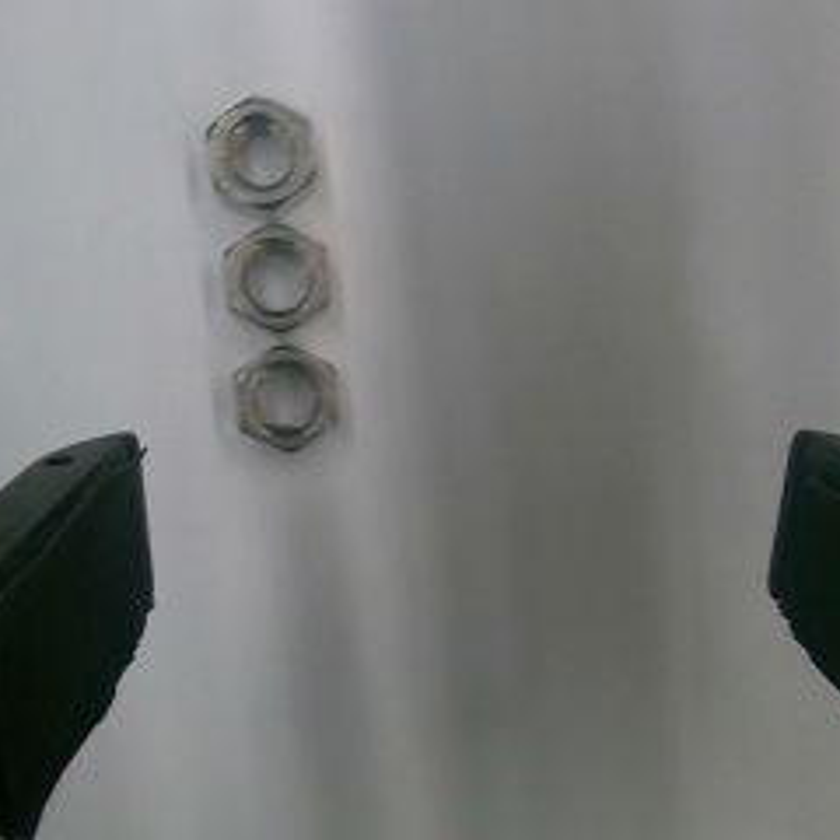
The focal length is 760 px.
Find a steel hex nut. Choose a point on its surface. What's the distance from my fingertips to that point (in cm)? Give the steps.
Where the fingertips would meet: at (450, 464), depth ~ 11.2 cm
Steel hex nut: at (274, 239), depth ~ 16.2 cm
Forward = object depth - fingertip depth = 16.2 - 11.2 = 5.0 cm
Right of the fingertips ~ -3.3 cm
Down from the fingertips ~ -4.5 cm
Straight-line distance = sqrt(forward**2 + right**2 + down**2) = sqrt(5.0**2 + (-3.3)**2 + (-4.5)**2) = 7.5 cm
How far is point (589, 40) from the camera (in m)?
0.171
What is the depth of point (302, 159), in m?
0.158
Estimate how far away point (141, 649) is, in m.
0.168
